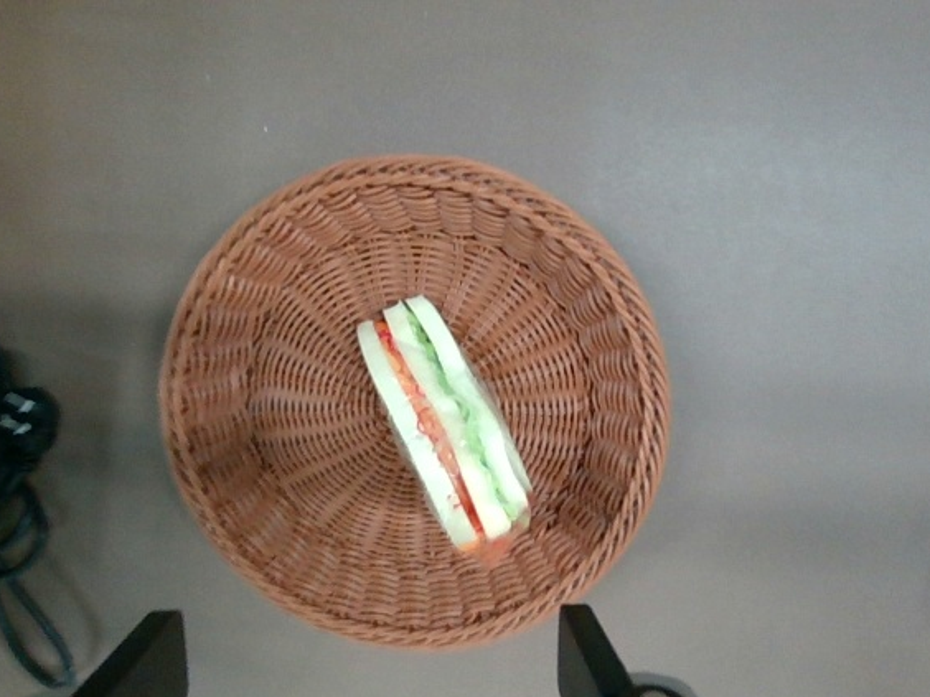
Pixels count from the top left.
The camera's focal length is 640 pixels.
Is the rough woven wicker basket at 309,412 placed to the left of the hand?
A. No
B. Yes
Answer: B. Yes
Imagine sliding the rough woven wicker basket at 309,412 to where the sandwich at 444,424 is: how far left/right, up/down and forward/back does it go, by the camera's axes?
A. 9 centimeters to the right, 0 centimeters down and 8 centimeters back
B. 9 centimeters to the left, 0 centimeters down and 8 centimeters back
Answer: A. 9 centimeters to the right, 0 centimeters down and 8 centimeters back
